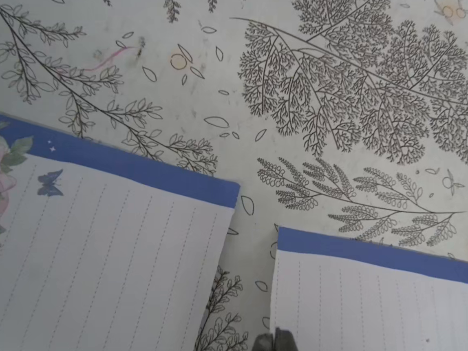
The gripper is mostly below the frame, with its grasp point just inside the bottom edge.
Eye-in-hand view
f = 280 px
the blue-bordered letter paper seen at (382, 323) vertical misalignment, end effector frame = Down: 0.022 metres
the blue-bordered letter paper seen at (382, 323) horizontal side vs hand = Right
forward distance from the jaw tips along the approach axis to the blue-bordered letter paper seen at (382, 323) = 0.025 metres
